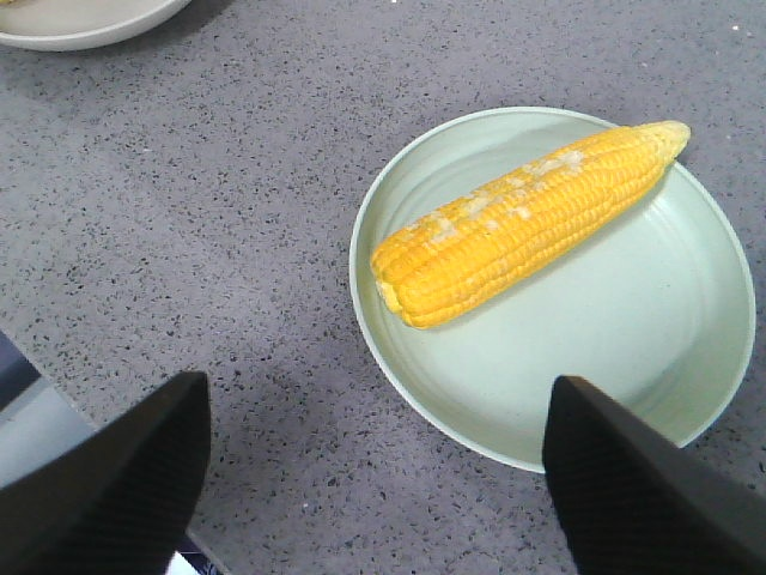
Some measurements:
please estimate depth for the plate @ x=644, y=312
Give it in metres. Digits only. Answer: 0.299
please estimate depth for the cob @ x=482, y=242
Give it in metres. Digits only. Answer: 0.267
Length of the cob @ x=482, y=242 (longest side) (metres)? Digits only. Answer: 0.180
